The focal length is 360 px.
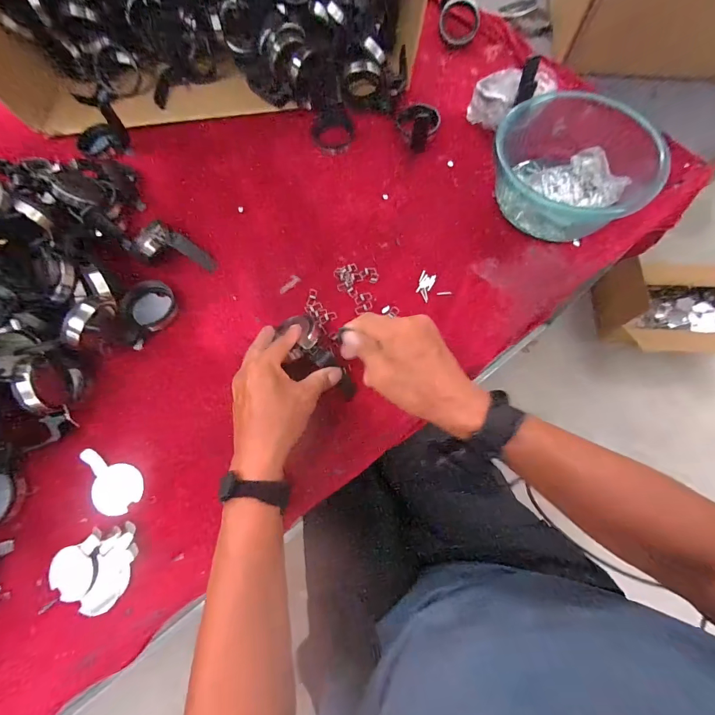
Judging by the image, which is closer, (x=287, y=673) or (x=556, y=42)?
(x=287, y=673)

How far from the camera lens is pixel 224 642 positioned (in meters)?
0.276

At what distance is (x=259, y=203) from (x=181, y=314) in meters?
0.214

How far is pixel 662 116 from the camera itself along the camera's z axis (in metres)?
0.569

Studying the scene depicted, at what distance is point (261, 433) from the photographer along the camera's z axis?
336 mm

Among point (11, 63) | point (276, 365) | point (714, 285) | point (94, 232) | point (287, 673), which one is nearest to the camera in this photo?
point (287, 673)

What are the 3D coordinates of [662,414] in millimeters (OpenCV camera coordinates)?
(838, 157, 993)

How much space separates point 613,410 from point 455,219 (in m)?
0.853

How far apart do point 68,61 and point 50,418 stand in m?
0.622

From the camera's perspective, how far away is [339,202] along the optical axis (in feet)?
1.834

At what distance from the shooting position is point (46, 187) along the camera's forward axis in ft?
1.570

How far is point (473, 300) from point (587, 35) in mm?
459

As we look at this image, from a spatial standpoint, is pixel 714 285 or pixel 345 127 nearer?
pixel 345 127

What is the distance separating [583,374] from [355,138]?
89.4 cm

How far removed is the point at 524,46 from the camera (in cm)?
61.6

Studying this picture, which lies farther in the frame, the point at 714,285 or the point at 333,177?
the point at 714,285

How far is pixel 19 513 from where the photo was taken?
0.412m

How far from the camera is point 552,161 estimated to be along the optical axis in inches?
21.29

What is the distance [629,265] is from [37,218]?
1.153m

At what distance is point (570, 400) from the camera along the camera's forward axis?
1.072m

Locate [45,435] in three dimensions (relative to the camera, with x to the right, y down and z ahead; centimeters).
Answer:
(-36.8, 9.2, 42.7)

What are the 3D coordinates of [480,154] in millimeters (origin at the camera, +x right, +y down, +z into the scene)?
(192, -318, 568)

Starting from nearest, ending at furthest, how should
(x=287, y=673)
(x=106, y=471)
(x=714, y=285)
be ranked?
(x=287, y=673), (x=106, y=471), (x=714, y=285)
